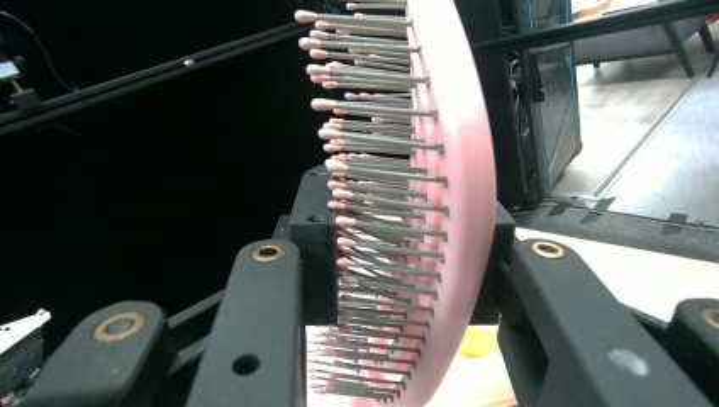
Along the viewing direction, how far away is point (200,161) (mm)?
About 1143 millimetres
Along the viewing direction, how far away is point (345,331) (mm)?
About 99 millimetres
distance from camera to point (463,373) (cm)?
About 32.2 centimetres
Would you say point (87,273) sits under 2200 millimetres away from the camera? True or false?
True
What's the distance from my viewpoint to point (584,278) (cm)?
About 6.7 centimetres
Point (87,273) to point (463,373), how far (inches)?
About 44.6 inches
